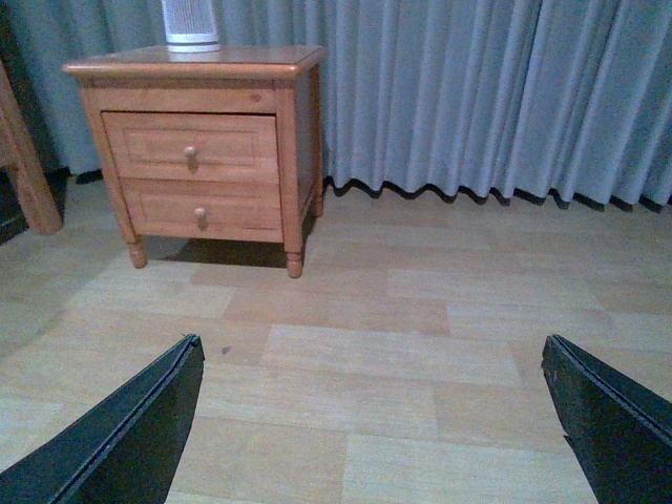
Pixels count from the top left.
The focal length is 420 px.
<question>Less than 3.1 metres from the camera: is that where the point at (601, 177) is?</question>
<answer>Yep</answer>
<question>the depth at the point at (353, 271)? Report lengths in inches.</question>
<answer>42.9 inches</answer>
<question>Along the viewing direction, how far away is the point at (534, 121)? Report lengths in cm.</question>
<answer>123.6 centimetres</answer>
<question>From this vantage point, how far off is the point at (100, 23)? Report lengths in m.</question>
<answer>1.186 metres</answer>
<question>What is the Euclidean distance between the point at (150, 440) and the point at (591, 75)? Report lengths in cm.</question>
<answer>143.0 centimetres</answer>
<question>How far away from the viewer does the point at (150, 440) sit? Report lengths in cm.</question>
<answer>7.8 centimetres</answer>
